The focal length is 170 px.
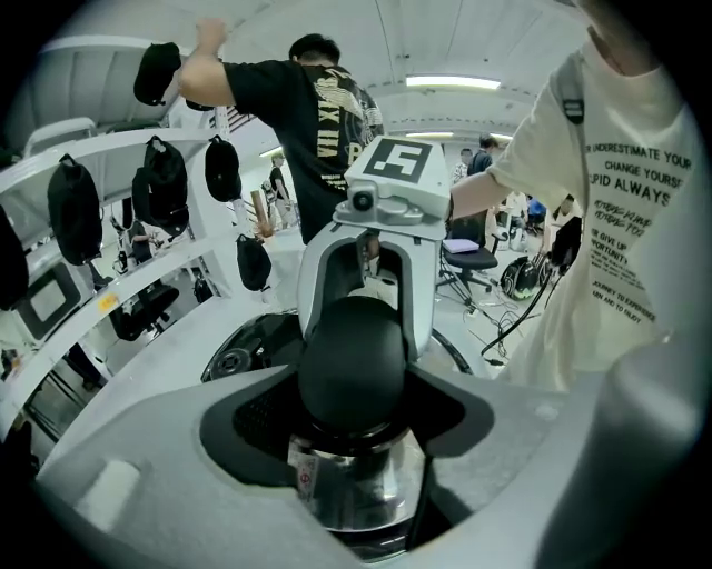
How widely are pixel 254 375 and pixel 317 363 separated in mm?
38

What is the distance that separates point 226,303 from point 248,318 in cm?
31.6

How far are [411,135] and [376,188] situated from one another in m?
5.196

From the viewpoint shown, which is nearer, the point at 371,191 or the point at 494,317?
the point at 371,191

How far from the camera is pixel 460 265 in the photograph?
1.431 m

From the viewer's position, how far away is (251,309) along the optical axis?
2.670ft

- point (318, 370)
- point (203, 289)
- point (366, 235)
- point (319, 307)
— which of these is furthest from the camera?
point (203, 289)

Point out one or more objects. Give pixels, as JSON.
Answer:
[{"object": "shiny metal stem", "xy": [356, 483]}]

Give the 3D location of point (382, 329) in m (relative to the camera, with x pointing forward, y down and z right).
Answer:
(0.109, 0.032, 0.020)

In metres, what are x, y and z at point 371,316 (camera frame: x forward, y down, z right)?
(0.115, 0.024, 0.014)

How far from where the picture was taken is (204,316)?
80.3cm

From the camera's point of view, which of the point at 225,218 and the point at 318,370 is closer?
the point at 318,370

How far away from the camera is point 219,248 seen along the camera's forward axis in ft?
2.950

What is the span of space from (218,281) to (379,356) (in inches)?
50.01

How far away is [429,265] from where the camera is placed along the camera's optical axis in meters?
0.120

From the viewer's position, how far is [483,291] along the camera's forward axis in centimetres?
162.1

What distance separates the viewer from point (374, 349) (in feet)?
0.325

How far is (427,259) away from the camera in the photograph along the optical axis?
12.2 centimetres
